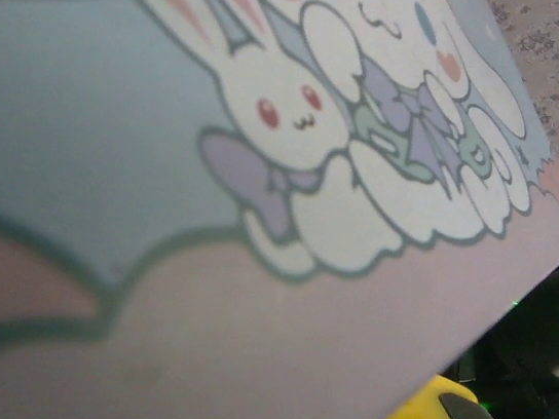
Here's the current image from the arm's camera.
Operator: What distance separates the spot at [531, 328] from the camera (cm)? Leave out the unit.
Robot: 19.6
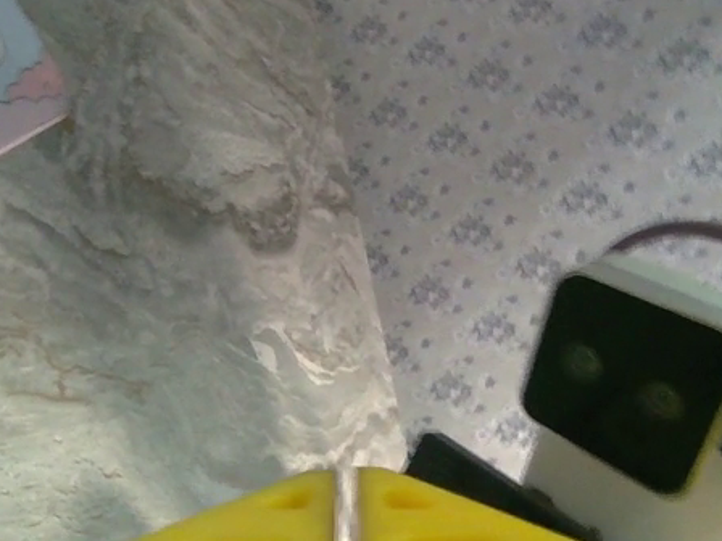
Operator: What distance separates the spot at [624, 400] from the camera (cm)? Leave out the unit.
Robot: 14.3
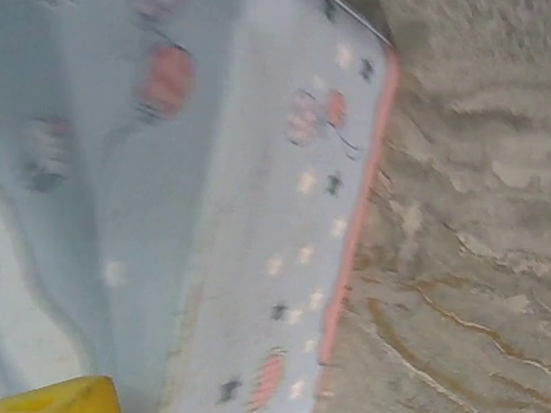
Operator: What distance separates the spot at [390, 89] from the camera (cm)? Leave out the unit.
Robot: 15.0
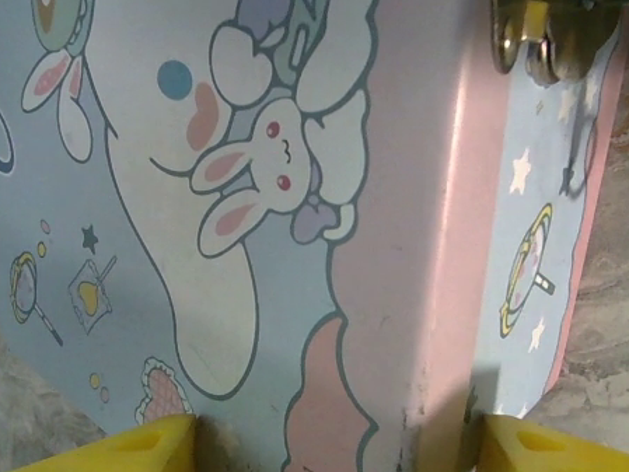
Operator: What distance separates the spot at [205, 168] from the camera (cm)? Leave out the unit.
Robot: 7.7
